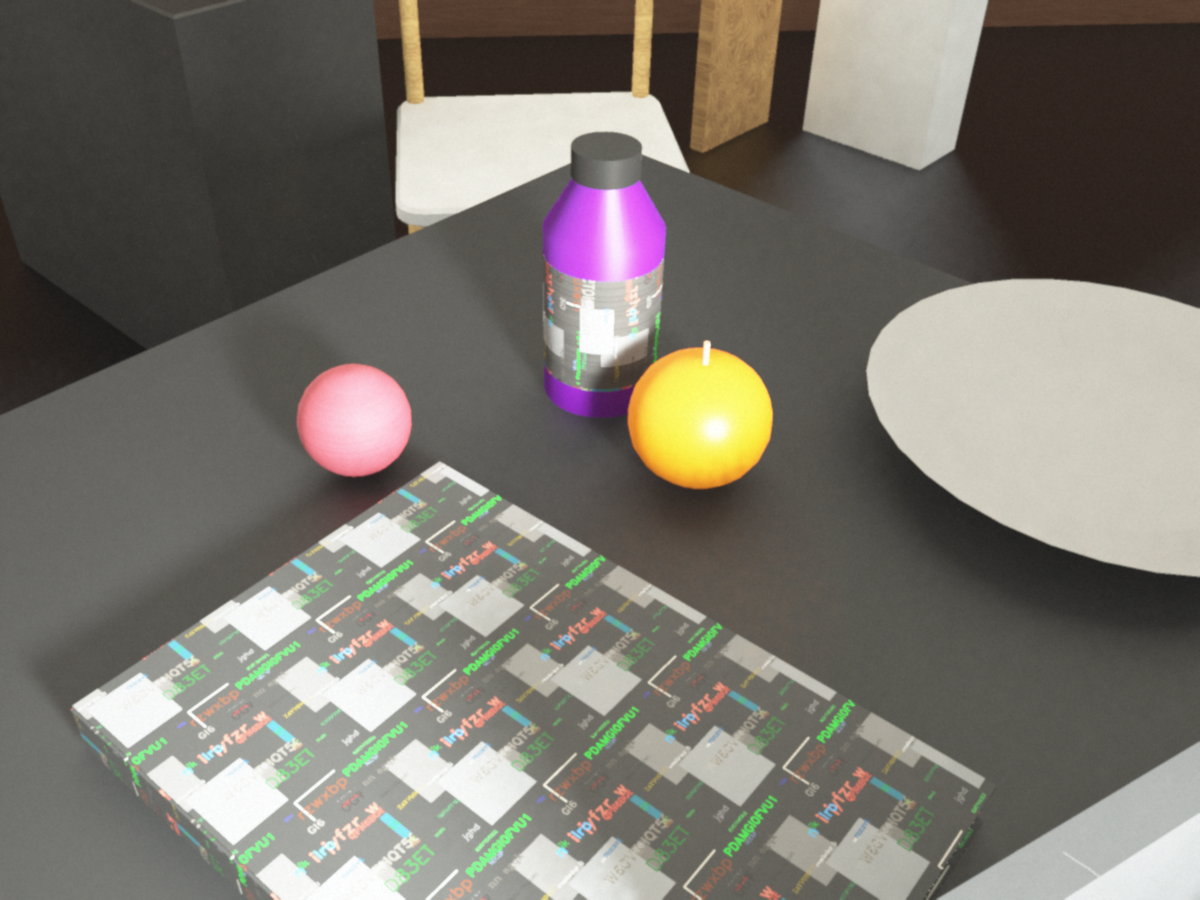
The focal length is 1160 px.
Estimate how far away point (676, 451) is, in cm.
47.0
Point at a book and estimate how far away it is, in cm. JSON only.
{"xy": [513, 733], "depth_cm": 37.3}
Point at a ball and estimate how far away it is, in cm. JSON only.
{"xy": [354, 420], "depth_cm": 47.1}
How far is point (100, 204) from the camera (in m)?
1.99
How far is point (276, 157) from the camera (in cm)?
177.0
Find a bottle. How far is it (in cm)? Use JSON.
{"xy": [601, 279], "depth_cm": 49.4}
